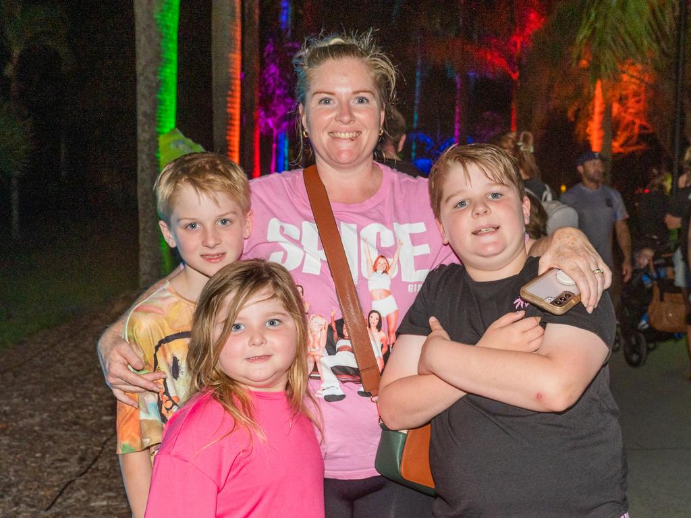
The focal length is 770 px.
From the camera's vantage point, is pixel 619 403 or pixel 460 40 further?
pixel 460 40

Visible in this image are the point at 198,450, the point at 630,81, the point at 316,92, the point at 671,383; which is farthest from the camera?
the point at 630,81

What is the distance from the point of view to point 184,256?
2.75 m

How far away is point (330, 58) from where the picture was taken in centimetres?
277

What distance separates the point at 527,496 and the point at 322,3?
18.1m

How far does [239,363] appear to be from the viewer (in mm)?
2318

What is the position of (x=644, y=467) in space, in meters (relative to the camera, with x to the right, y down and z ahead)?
(2.14, 1.49, 5.50)

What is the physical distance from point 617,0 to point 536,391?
29.4 ft

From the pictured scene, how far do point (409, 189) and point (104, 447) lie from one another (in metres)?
4.54

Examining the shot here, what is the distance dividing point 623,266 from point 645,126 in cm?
3127

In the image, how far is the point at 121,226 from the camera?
91.6ft

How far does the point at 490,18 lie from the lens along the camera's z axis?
92.9ft

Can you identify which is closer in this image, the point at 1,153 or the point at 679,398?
the point at 679,398

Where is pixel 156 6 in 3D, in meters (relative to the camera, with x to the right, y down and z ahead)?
(-2.40, -3.21, 9.75)

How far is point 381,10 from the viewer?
26.8 metres

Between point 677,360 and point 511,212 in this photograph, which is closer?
point 511,212

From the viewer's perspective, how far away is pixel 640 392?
730cm

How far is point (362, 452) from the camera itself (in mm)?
2635

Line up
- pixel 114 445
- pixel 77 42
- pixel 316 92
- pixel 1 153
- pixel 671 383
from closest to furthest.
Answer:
1. pixel 316 92
2. pixel 114 445
3. pixel 671 383
4. pixel 1 153
5. pixel 77 42

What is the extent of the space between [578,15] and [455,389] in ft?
36.2

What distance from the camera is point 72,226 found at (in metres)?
26.8

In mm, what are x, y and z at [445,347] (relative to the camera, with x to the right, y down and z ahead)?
(276, 246, 2131)

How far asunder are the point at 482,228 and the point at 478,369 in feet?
1.45
